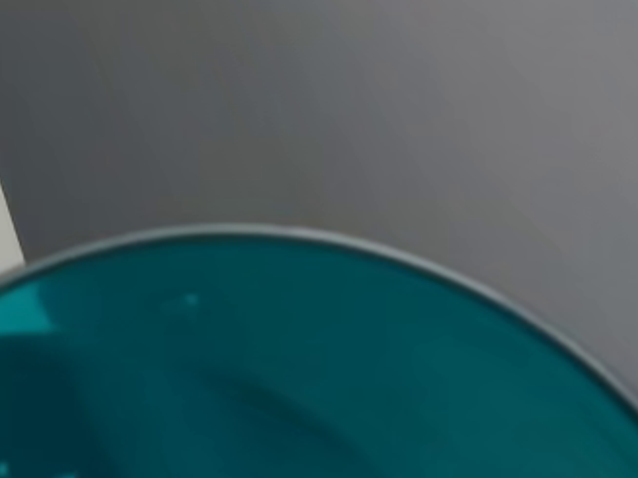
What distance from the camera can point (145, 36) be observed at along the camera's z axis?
1.474 feet

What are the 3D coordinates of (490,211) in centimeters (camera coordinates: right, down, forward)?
(5.4, -0.9, 38.3)

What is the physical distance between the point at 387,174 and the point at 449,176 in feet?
0.07

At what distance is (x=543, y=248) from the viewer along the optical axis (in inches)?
14.77

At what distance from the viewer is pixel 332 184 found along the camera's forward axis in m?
0.41

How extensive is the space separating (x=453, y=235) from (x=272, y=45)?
94 mm

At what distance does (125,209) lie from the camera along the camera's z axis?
18.28 inches

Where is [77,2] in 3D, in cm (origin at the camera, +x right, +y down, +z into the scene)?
(-9.6, -9.4, 46.6)

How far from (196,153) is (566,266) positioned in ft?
0.48

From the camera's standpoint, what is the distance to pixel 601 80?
35.9 centimetres

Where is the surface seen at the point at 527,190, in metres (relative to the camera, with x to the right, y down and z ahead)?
(0.064, -0.015, 0.375)

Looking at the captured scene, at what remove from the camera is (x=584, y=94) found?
36.2 centimetres

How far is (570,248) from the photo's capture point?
37.0 cm

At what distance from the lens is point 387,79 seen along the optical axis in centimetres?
39.7

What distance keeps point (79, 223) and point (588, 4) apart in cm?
22.3

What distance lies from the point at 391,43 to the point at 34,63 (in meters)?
0.17

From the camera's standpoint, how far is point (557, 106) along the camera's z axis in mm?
367

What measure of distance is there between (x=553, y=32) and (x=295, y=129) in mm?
97
